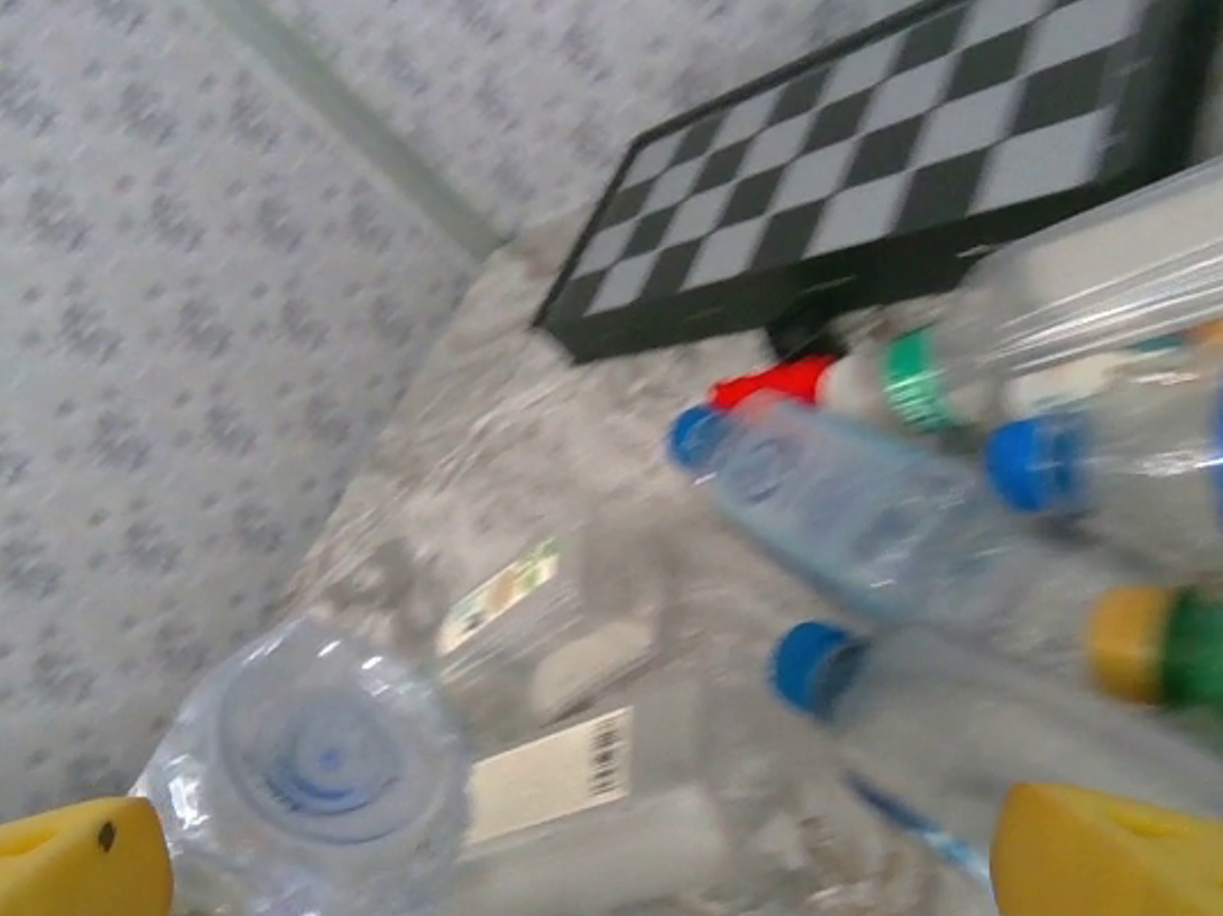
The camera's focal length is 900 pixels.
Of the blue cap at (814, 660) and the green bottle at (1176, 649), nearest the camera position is the green bottle.
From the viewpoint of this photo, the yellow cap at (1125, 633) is 0.220 meters away.
